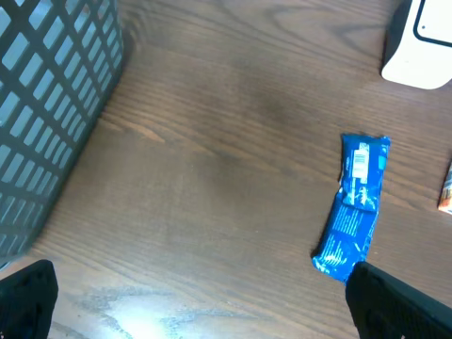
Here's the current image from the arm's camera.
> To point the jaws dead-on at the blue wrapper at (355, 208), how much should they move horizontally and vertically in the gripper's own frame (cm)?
19.2 to the right and 13.6 down
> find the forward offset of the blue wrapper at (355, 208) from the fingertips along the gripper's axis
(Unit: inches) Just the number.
9.7
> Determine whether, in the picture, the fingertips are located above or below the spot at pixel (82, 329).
above
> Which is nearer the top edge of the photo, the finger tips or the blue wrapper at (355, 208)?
the blue wrapper at (355, 208)
